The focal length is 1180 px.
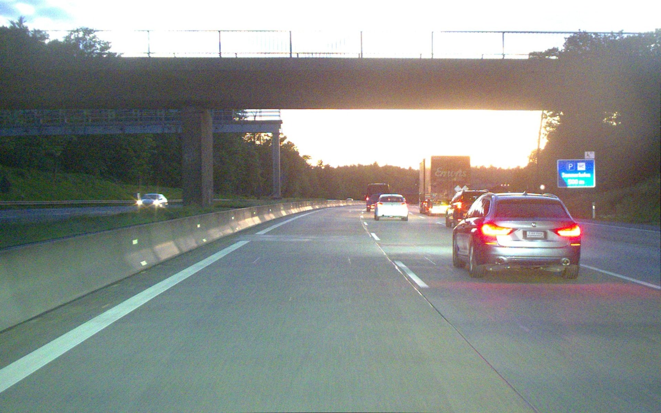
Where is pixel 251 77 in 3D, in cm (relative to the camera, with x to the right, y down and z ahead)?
(-295, -475, 4520)

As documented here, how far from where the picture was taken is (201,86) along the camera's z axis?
148ft

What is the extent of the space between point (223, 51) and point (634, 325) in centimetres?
3240

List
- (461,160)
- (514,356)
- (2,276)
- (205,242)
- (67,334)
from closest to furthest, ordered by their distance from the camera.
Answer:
(514,356)
(67,334)
(2,276)
(205,242)
(461,160)

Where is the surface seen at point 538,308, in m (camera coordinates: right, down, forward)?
(2.63, 1.32, 14.74)

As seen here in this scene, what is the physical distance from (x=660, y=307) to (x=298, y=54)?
97.6 ft

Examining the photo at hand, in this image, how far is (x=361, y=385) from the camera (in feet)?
29.0

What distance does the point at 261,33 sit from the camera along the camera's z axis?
43.8 meters

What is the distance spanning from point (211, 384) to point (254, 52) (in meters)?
35.6

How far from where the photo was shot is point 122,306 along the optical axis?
14573mm

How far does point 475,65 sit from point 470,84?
1644 millimetres

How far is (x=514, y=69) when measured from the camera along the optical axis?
144ft

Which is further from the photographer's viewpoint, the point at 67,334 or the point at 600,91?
the point at 600,91

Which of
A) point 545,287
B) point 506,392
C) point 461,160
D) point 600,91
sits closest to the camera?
point 506,392

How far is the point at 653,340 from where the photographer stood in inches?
466

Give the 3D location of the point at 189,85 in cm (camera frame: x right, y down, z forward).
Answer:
(-532, -445, 4523)

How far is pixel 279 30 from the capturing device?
43842 millimetres

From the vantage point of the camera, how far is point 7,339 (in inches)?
449

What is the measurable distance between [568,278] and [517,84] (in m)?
26.2

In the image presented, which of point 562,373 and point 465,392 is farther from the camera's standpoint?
point 562,373

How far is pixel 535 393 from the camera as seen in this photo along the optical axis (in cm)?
869

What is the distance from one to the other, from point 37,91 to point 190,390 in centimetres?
3849
